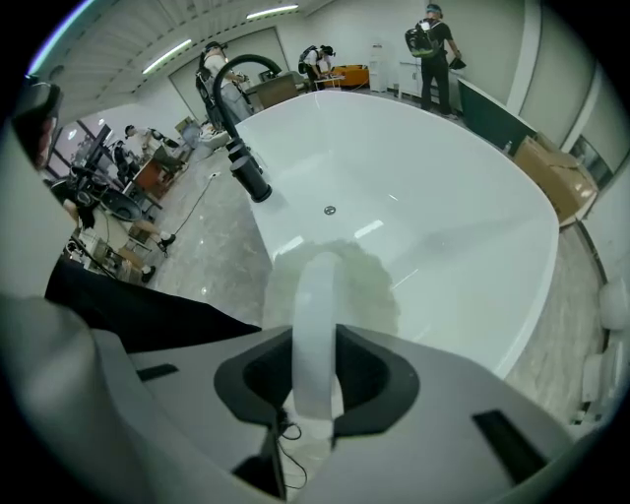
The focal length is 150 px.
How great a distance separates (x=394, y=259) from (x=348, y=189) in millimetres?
509

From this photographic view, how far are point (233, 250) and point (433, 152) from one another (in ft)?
4.23

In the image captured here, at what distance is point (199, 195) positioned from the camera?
5.104ft

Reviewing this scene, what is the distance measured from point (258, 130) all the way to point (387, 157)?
0.86 metres

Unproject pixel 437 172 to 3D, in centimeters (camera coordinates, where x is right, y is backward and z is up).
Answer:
(48.5, -46.4, 32.3)

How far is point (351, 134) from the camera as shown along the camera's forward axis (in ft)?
2.48

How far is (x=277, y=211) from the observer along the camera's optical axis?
269mm

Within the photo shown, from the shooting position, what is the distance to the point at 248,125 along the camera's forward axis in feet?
2.53

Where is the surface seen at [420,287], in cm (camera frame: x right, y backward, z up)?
(40.2, -50.7, -13.9)

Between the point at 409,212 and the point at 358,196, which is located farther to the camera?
the point at 358,196

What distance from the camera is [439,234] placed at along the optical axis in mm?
565

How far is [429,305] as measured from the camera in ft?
1.50

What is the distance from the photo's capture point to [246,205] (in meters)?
1.21

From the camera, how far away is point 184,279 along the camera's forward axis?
3.390 feet

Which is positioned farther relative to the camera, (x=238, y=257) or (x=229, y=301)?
(x=238, y=257)

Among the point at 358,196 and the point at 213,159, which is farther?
the point at 213,159

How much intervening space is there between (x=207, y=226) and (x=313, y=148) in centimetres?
119.4
